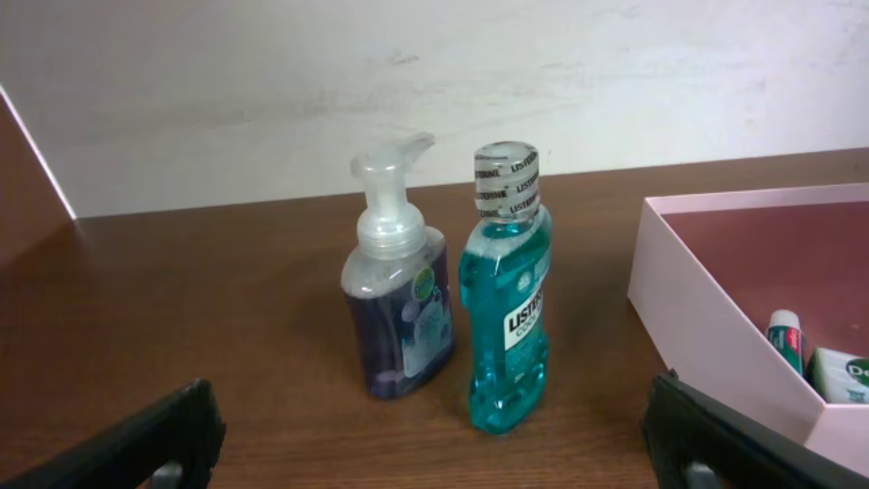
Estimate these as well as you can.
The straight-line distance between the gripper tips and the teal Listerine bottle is 12.3 cm.
